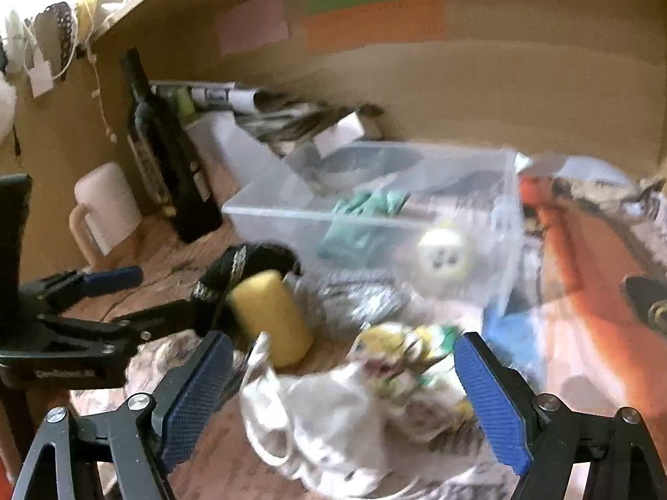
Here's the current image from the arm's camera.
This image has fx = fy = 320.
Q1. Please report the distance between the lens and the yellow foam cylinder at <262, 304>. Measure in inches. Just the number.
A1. 7.7

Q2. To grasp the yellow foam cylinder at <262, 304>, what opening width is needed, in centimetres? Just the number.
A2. 3.8

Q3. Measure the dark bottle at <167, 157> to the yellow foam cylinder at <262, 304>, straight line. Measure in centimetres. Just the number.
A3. 29.2

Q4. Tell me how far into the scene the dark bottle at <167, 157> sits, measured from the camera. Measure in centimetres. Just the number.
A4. 36.3

